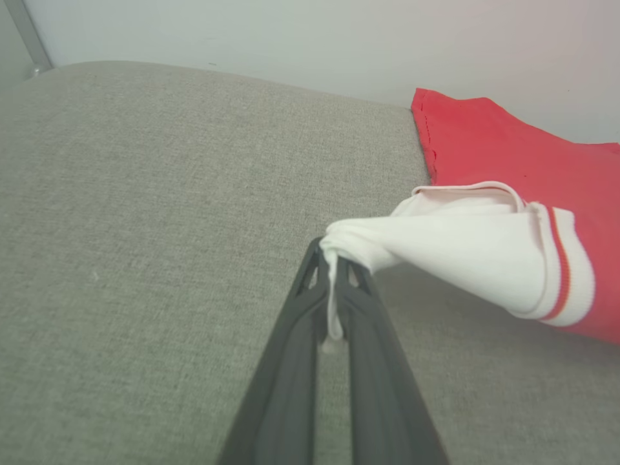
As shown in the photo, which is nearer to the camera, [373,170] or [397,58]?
[373,170]

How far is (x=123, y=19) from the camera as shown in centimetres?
48.0

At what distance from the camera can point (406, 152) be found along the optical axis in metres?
0.266

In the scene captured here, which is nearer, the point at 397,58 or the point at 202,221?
the point at 202,221

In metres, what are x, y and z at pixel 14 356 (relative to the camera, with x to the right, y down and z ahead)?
(-0.125, 0.053, 0.145)

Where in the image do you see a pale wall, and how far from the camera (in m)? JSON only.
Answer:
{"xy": [325, 39], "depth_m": 0.442}

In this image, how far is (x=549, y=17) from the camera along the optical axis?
0.362 metres

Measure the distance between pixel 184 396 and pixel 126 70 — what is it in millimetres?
334

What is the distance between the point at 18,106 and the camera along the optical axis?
0.909 ft

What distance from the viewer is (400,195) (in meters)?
0.224

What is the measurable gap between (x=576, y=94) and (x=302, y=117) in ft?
1.447

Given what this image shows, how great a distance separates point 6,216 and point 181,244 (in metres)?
0.103

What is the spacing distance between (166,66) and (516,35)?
1.454ft

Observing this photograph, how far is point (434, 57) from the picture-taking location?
0.427m

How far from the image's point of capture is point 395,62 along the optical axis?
1.459 feet

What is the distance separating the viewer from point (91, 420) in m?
0.131

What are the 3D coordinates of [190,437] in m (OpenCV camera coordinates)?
(-0.046, 0.079, 0.128)

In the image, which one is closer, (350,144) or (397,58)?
(350,144)
